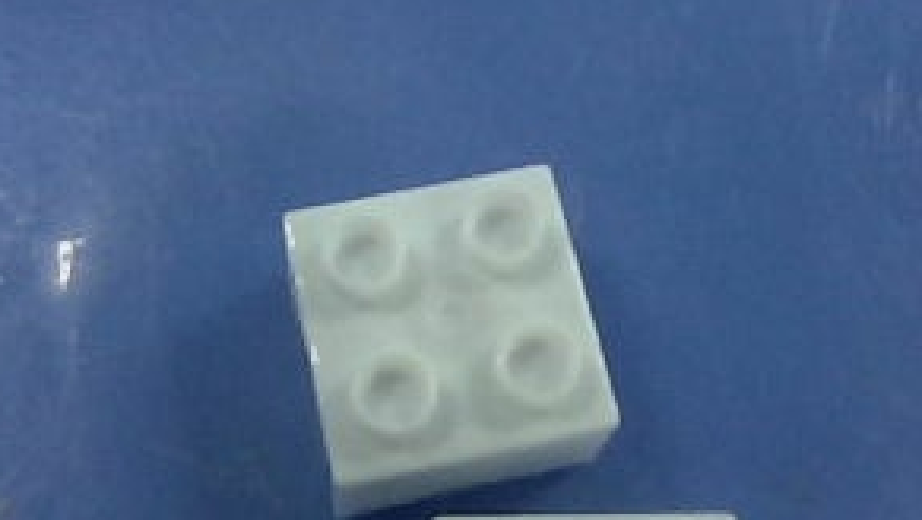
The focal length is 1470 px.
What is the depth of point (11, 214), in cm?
18.8
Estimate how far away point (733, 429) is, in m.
0.184
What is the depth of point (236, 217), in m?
0.190
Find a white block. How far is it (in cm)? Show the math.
Position in the image: (441, 296)
Edges: (424, 189), (479, 482)
Apparent size = √((479 − 424)² + (482 − 189)²) = 298 px
Real size ≈ 3.4 cm
Distance from the camera = focal length × real size ÷ apparent size = 1470 × 3.4 ÷ 298 = 16.8 cm
